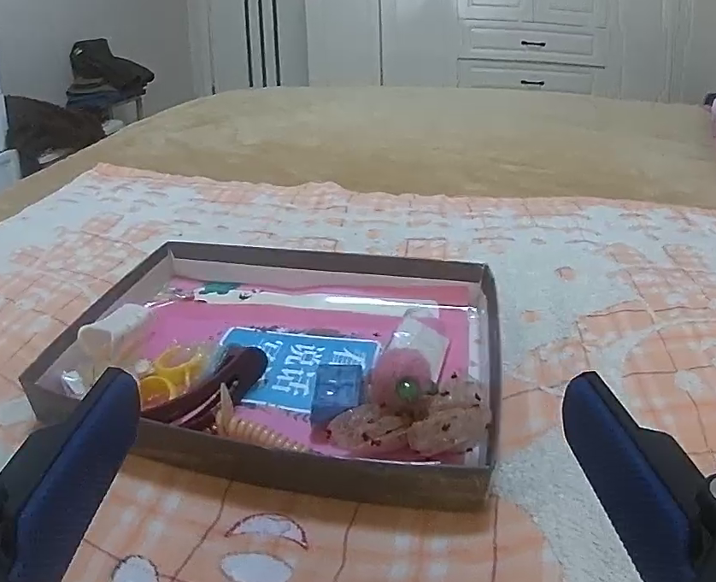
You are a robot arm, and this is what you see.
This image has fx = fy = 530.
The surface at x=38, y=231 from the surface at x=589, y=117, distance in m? About 1.27 meters.
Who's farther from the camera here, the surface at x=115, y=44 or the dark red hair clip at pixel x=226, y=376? The surface at x=115, y=44 is the farther one.
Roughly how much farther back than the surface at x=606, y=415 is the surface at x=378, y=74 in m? Looks like 2.49 meters.
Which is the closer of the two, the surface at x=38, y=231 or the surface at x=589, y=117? The surface at x=38, y=231, I think.
